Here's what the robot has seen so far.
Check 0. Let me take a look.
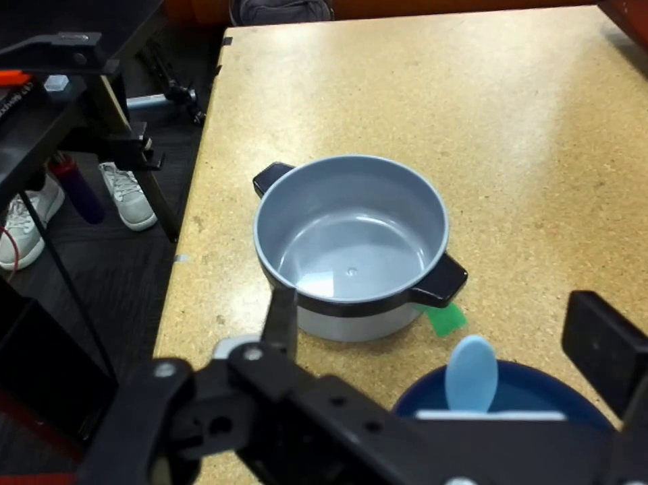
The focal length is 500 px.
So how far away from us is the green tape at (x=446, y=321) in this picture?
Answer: around 32.8 cm
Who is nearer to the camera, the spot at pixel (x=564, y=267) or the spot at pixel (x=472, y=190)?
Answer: the spot at pixel (x=564, y=267)
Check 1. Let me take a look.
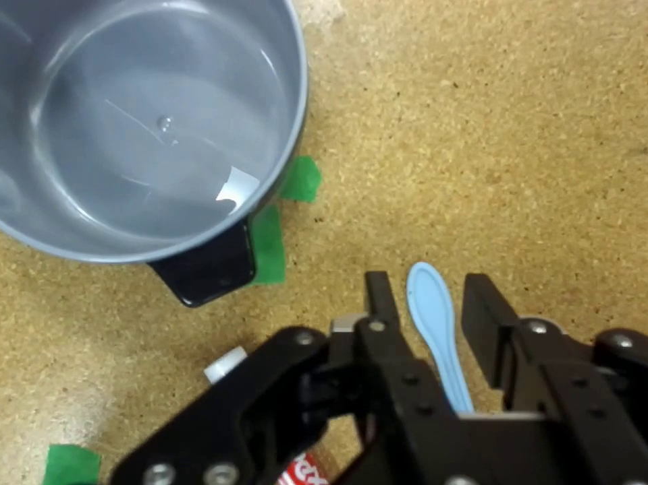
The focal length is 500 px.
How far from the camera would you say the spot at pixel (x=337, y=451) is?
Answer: around 22.5 cm
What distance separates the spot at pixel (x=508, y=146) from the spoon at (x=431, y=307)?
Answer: around 8.7 cm
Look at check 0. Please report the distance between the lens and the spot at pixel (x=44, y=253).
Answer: around 130.6 cm
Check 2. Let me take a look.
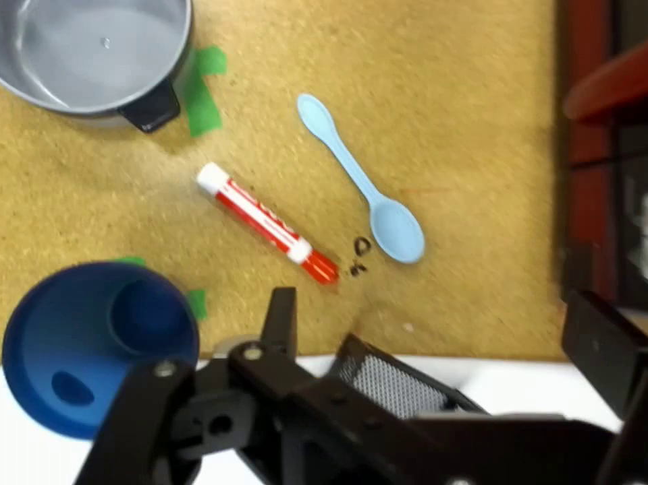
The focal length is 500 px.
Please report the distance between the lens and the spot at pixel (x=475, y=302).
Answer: around 38.6 cm
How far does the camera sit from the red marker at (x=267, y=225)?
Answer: around 35.1 cm
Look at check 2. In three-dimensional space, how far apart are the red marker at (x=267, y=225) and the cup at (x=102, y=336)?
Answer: around 13.0 cm
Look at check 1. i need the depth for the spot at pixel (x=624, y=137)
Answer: around 24.0 cm
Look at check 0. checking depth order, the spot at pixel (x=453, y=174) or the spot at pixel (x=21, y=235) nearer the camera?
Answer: the spot at pixel (x=453, y=174)
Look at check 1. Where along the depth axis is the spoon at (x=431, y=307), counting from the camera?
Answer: around 23.0 cm
